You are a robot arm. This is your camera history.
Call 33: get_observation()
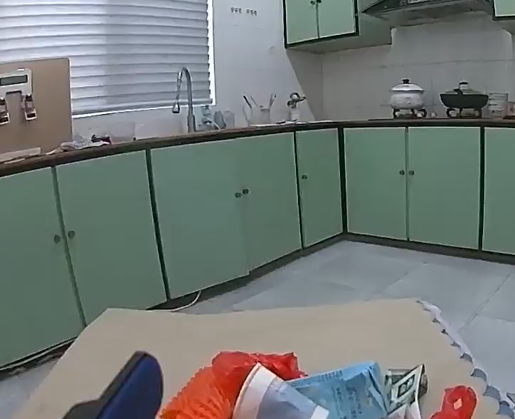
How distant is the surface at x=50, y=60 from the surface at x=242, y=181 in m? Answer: Around 1.13 m.
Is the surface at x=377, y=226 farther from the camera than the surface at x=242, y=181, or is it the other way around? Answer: The surface at x=377, y=226.
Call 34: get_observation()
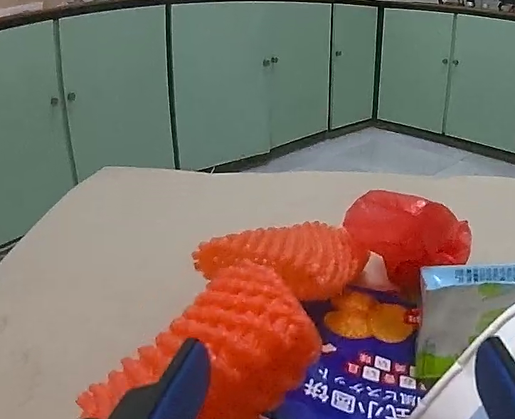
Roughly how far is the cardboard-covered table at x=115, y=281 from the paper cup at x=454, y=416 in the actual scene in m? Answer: Around 0.26 m.
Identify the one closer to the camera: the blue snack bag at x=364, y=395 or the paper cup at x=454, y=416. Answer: The paper cup.
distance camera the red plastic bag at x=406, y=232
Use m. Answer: Around 0.22 m.
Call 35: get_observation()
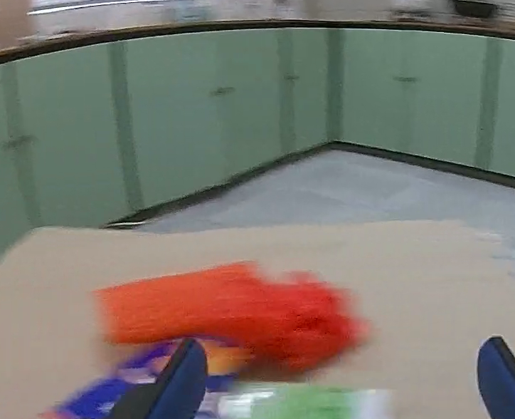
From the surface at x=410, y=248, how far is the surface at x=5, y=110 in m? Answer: Around 1.39 m.
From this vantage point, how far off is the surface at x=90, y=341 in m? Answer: Around 0.32 m.
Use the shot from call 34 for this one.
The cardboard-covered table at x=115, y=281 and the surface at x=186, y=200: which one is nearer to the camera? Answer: The cardboard-covered table at x=115, y=281.
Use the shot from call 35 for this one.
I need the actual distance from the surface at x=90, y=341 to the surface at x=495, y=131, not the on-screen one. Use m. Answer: Around 2.12 m.
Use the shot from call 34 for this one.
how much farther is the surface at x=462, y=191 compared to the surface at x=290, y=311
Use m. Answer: Around 0.28 m.
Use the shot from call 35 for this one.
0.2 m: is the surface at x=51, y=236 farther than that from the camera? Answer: Yes.
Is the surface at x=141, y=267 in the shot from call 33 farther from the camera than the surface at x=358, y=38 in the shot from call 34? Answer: No.
